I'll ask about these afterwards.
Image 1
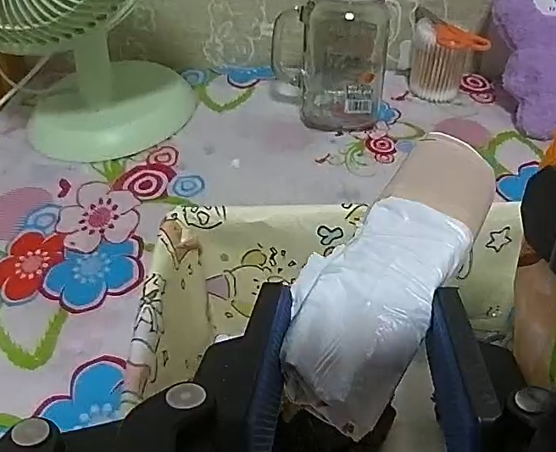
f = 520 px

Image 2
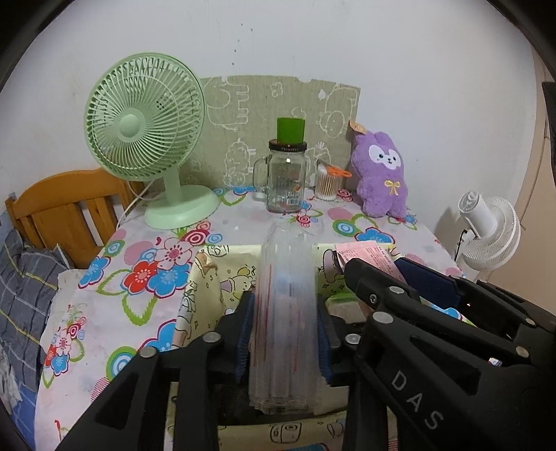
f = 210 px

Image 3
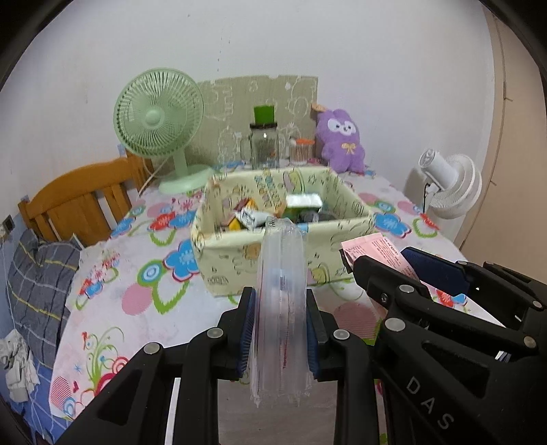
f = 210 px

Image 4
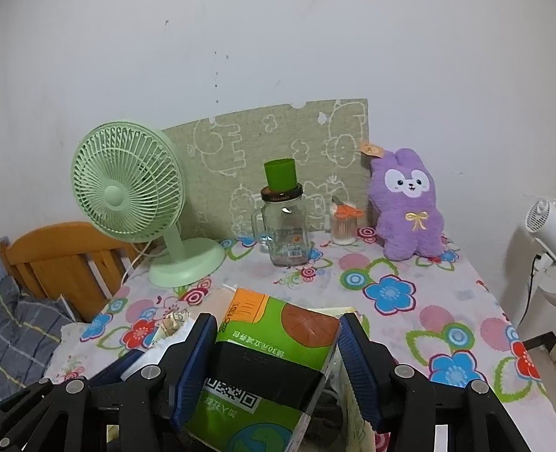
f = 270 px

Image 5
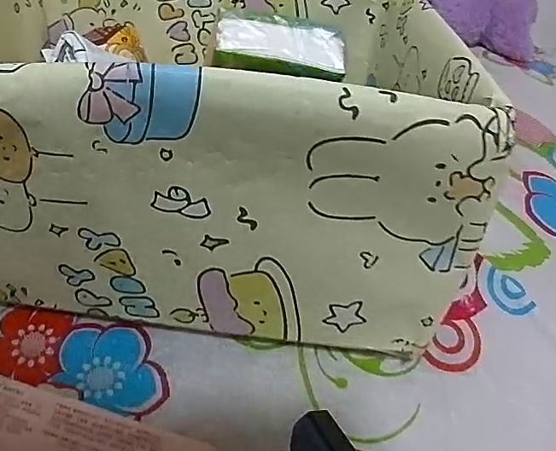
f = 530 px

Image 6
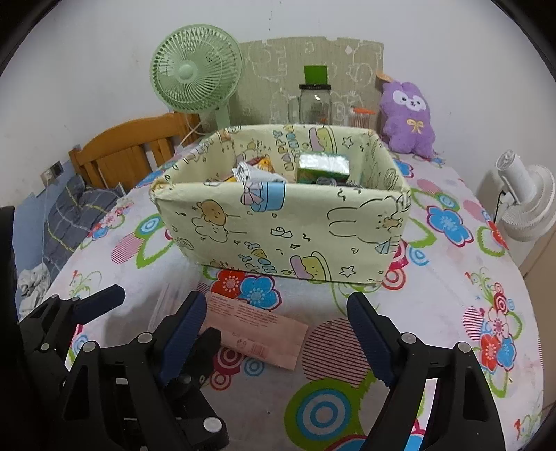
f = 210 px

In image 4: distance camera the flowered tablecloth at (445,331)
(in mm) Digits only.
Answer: 280
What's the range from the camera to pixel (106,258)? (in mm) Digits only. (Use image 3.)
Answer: 305
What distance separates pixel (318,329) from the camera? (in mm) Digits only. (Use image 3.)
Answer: 77
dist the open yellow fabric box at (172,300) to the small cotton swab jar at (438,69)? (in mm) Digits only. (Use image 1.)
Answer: 385
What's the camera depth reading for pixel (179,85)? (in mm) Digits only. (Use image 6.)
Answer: 320
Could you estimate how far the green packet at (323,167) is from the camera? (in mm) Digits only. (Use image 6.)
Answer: 195
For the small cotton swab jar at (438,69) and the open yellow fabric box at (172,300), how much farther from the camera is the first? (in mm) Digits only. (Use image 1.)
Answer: 269
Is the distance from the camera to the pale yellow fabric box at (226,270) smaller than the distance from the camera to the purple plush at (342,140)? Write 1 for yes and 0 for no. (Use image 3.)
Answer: 1
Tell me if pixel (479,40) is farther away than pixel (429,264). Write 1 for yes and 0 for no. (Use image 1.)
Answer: 1
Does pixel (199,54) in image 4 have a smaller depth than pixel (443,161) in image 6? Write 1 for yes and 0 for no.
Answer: 0
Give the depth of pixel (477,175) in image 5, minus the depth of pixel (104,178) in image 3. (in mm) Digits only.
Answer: -411
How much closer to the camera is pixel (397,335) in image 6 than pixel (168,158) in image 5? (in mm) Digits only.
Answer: 52
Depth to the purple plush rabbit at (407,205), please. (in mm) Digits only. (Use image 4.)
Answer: 431
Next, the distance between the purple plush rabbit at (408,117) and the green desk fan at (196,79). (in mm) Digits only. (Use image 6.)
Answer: 455
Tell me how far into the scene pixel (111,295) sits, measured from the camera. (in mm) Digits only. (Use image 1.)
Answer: 323
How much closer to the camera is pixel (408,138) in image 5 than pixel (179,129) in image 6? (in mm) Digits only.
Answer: 461
